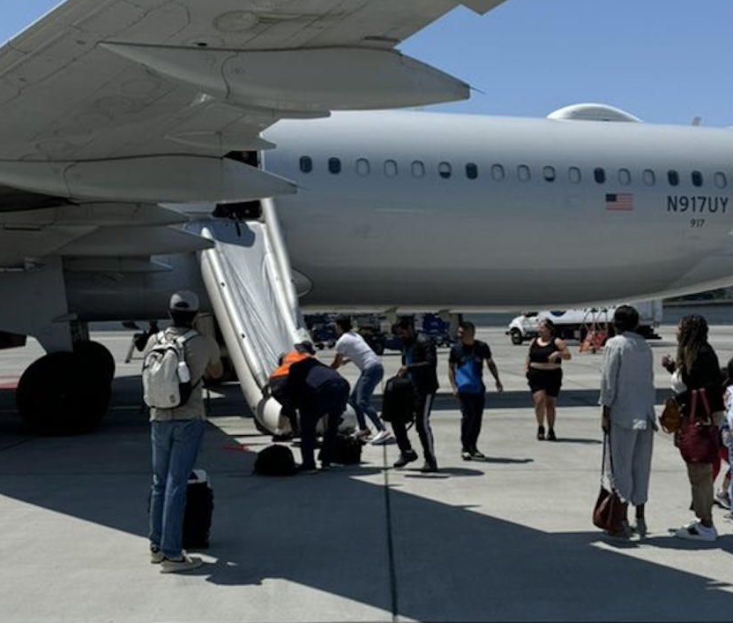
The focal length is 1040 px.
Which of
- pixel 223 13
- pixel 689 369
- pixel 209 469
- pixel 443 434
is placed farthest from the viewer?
pixel 443 434

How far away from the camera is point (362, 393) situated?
1225 cm

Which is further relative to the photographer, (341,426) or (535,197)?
(535,197)

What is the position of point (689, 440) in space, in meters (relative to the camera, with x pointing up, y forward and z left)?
(-0.92, 7.41, -2.31)

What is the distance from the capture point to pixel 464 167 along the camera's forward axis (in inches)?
635

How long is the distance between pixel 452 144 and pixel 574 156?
2.12m

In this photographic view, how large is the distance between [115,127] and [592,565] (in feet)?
17.2

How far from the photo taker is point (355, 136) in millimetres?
15847

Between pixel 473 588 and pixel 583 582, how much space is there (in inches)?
26.1

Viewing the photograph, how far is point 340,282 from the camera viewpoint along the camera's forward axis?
16029 millimetres

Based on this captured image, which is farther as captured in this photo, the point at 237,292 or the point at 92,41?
the point at 237,292

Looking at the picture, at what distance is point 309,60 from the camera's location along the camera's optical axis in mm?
6795

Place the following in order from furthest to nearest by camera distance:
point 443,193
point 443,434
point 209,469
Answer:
point 443,193, point 443,434, point 209,469

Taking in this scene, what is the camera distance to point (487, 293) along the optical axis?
16.8 metres

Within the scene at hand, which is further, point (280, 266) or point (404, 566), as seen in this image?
point (280, 266)

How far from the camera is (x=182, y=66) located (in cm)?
689

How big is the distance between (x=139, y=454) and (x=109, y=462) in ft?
1.88

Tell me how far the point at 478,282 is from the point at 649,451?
9239mm

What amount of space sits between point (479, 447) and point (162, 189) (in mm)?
4709

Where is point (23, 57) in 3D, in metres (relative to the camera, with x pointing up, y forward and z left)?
(1.78, 7.26, 2.41)

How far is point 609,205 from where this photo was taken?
16.8 metres

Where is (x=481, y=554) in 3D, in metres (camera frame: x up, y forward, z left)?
(-1.56, 6.75, -0.74)

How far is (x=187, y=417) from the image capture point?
6522mm
